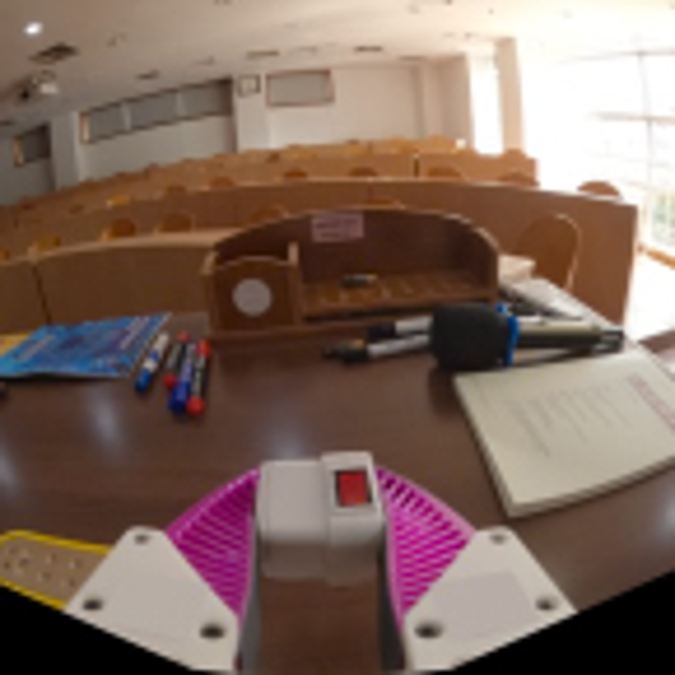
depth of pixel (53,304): 2.3 meters.
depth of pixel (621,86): 3.1 meters.
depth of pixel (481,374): 0.4 meters.
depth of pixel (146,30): 2.5 meters.
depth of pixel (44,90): 2.6 meters.
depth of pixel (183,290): 2.0 meters.
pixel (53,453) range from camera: 0.3 meters.
